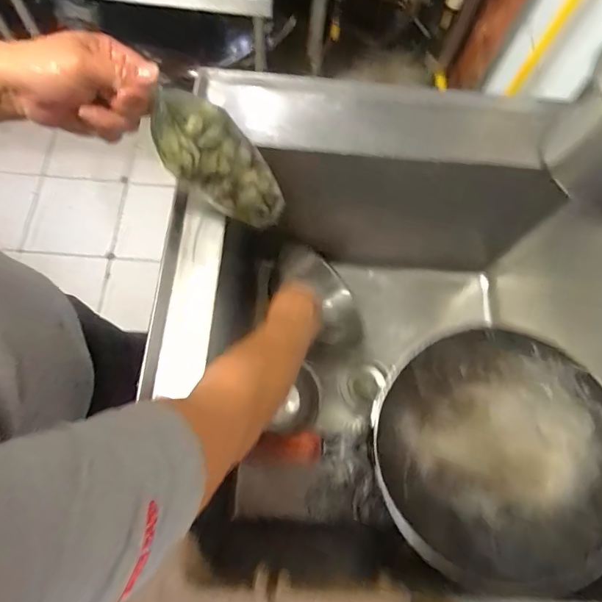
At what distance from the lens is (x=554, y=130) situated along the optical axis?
0.571 meters

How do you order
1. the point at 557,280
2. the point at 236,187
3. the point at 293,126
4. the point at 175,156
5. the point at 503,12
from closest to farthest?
the point at 175,156 → the point at 236,187 → the point at 293,126 → the point at 557,280 → the point at 503,12

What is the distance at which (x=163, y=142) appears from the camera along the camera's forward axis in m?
0.406

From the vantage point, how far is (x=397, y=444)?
522mm

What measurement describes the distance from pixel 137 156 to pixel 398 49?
1120mm

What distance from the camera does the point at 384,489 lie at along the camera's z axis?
0.476m

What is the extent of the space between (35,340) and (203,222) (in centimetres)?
22.0

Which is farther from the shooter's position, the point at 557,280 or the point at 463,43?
the point at 463,43

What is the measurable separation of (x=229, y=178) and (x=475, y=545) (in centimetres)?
49.6

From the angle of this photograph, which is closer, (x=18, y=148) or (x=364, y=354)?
(x=364, y=354)

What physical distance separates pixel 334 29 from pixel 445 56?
440 millimetres

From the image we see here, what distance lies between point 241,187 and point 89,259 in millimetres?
1250

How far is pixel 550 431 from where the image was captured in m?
0.515

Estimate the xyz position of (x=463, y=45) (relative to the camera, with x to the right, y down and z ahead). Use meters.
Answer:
(0.576, -0.909, 1.486)

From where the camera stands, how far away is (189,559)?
0.406 m

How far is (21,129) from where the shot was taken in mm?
1567

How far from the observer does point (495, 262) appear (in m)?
0.867

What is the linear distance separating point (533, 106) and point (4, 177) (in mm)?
1679

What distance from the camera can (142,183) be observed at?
62.91 inches

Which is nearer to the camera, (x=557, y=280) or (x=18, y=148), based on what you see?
(x=557, y=280)

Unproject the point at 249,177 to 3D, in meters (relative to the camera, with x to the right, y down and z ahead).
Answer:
(-0.056, -0.135, 0.458)

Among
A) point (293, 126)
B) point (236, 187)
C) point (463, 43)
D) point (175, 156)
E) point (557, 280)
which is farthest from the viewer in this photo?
point (463, 43)

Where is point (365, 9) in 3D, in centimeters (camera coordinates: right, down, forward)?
(25.3, -114.3, 164.0)
